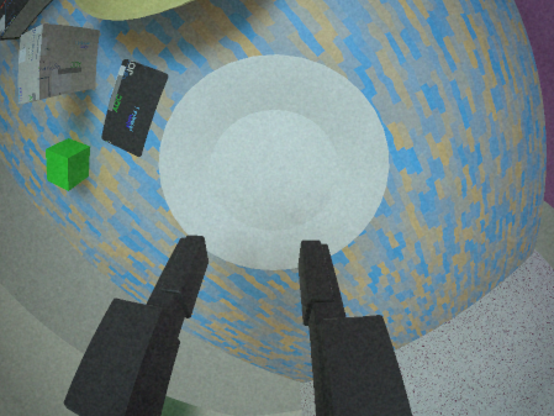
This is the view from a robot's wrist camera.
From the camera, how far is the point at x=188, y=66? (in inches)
6.3 inches

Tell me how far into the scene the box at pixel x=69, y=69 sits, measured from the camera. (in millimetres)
113 millimetres

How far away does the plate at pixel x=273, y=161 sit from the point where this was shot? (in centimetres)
20.3 centimetres

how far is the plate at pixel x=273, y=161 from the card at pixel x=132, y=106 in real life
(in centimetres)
14.4 centimetres

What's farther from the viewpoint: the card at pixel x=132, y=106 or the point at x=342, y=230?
The point at x=342, y=230

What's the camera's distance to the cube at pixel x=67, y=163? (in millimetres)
156 millimetres

